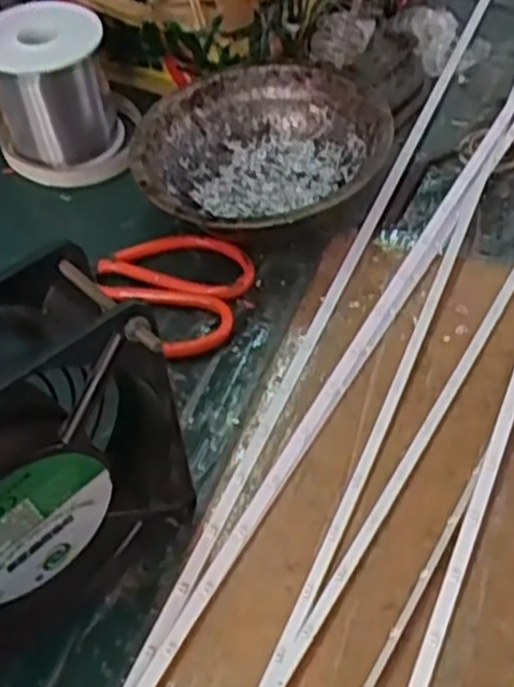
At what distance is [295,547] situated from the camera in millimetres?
304

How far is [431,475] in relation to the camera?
12.63 inches

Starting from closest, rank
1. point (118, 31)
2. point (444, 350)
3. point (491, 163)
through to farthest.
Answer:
point (444, 350) → point (491, 163) → point (118, 31)

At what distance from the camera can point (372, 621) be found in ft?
0.92

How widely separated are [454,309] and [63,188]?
22.7cm

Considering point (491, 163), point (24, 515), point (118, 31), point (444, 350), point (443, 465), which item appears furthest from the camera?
point (118, 31)

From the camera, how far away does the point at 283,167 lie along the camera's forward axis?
0.45 meters

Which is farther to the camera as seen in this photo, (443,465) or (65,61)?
(65,61)

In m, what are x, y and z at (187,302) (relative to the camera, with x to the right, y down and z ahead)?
(-0.033, -0.019, 0.394)

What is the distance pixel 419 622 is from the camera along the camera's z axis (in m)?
0.28

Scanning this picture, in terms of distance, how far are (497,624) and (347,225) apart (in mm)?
222

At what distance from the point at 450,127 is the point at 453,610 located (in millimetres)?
300

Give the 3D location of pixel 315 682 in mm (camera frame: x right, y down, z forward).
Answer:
(20, 114, 268)

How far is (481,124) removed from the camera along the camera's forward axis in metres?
0.48

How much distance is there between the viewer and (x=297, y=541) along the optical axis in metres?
0.30

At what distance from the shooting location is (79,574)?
1.002 ft

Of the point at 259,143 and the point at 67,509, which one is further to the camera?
the point at 259,143

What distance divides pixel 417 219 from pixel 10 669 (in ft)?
0.93

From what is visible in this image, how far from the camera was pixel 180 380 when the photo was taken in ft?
1.20

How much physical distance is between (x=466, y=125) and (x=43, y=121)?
0.778 ft

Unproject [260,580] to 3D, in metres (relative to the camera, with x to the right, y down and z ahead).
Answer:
(0.001, 0.087, 0.297)

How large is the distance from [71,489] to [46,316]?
5.4 cm

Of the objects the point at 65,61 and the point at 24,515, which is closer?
the point at 24,515
